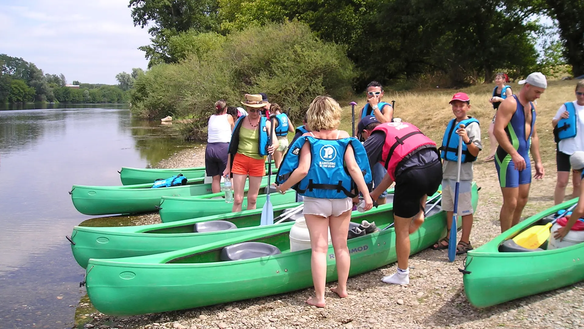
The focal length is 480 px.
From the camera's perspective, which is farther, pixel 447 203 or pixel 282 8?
pixel 282 8

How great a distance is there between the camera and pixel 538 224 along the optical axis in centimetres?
457

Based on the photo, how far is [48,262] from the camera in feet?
20.4

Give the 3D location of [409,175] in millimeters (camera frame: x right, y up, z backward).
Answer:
(961, -91, -3951)

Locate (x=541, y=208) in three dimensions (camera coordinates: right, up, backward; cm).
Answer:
(334, -59, -649)

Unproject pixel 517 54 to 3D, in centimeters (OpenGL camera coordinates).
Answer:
(1018, 498, -2191)

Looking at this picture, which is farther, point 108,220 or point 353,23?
point 353,23

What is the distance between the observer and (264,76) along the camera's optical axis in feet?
65.3

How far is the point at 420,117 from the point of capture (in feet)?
46.4

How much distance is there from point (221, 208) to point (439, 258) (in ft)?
10.5

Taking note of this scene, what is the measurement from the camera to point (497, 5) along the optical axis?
21.2 metres

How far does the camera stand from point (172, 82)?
25.2 metres

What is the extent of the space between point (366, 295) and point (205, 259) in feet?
4.91

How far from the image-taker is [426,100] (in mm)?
15695

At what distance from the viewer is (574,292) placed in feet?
12.8

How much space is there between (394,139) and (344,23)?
23.1 m

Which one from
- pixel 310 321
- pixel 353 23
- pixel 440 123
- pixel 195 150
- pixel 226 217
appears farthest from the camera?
pixel 353 23

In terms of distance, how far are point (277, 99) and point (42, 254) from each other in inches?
555

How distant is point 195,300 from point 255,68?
17682mm

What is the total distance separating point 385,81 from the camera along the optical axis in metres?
27.5

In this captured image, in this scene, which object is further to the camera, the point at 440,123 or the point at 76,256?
the point at 440,123

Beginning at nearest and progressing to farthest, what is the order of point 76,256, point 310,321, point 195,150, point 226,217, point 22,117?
point 310,321
point 76,256
point 226,217
point 195,150
point 22,117

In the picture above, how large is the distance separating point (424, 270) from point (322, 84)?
16908 millimetres
